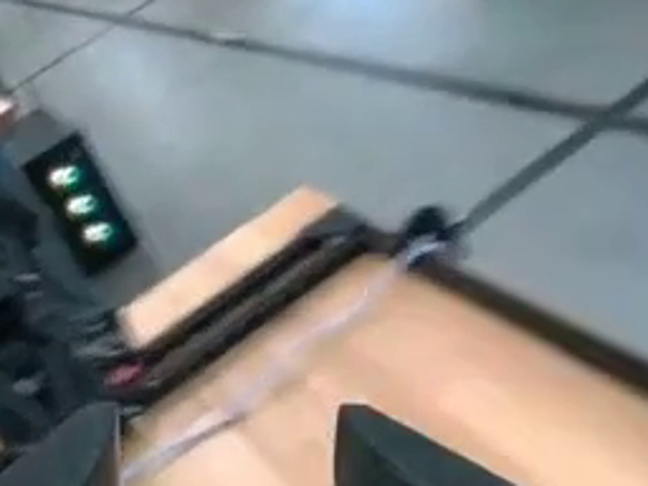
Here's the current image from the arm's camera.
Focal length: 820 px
Query: Estimate how far from the lens the surface at x=375, y=380 is. (in m) Roughly is fine. Leave out the unit.
Result: 0.8
Query: Next: depth of the surface at x=580, y=3 minus depth of the surface at x=241, y=365. (in m) Roughly is fine. Leave out the unit.
Result: 2.3
Query: whats closer to the camera the surface at x=353, y=120 or the surface at x=277, y=459
Result: surface at x=277, y=459
Query: When you look at this photo, can you tell me which of the two, the surface at x=540, y=44 or the surface at x=477, y=251, is positioned farther away from the camera that took it?
Result: surface at x=540, y=44
